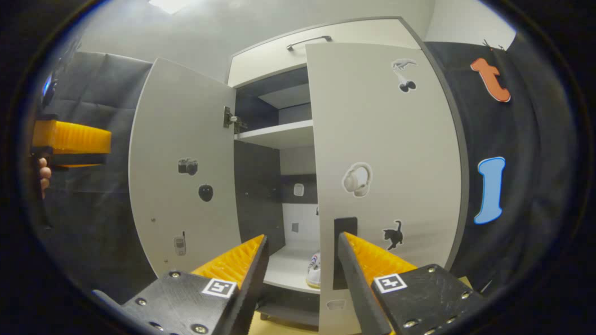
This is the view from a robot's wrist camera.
> Can you tell if the spot at column 342, row 158 is more than 18 cm away from the camera? Write 1 for yes and 0 for no.
1
> Between the spot at column 346, row 110 and the spot at column 189, row 101, which is further from where the shot was taken?
the spot at column 189, row 101
> What's the camera's distance to the spot at column 339, row 102?
24.1 cm
> Could you estimate how far the spot at column 419, row 81 is from the camera?
22.2 cm
> Report the depth value at the spot at column 393, row 225.
22.2 cm
> The spot at column 189, row 101 from the spot at column 342, row 158, distance?
32.8 cm
